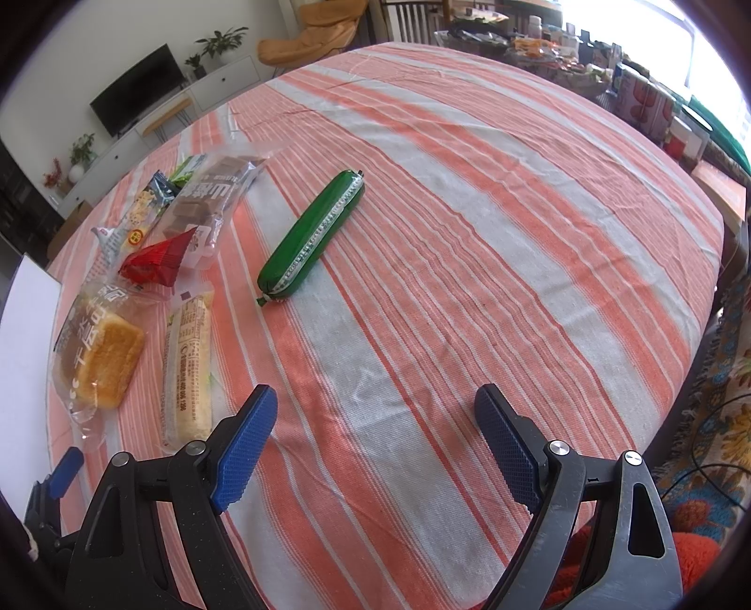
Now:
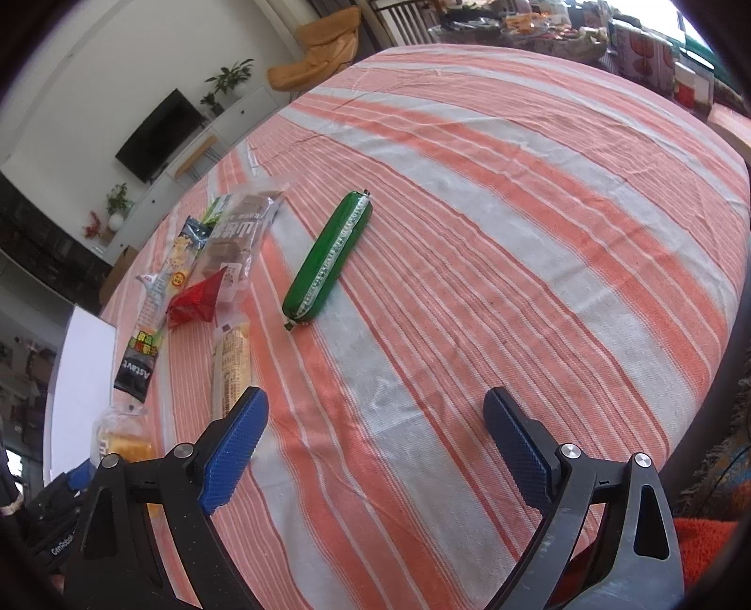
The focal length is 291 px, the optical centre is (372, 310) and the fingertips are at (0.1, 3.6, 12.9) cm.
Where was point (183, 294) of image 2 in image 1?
[141, 253]
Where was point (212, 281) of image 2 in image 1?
[177, 242]
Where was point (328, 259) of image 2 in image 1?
[316, 234]
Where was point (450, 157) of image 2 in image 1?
[448, 157]
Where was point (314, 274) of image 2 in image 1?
[298, 248]
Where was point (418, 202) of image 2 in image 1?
[413, 193]
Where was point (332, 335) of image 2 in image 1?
[309, 316]
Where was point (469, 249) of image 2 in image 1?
[463, 248]
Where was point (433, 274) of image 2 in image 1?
[425, 267]
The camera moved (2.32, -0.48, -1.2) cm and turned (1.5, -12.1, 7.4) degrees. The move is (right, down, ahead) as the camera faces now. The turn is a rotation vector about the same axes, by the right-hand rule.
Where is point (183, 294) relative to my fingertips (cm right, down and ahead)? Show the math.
In image 1: (141, 253)
Lens distortion: too large to triangulate
Depth ≈ 20.9 cm
Right of the camera ≈ -16.0 cm
Down from the camera ≈ -1.3 cm
From the fingertips = (right, down, depth) - fingertips = (-16.0, -1.3, 20.9) - (0.1, 3.6, 12.9) = (-16.1, -4.9, 8.0) cm
Between the fingers? no
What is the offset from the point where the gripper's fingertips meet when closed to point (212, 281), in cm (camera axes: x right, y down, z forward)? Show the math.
In image 1: (177, 242)
Lens distortion: too large to triangulate
Depth ≈ 19.2 cm
Right of the camera ≈ -11.9 cm
Down from the camera ≈ -2.2 cm
From the fingertips = (right, down, depth) - fingertips = (-11.9, -2.2, 19.2) - (0.1, 3.6, 12.9) = (-12.0, -5.8, 6.3) cm
Between the fingers? no
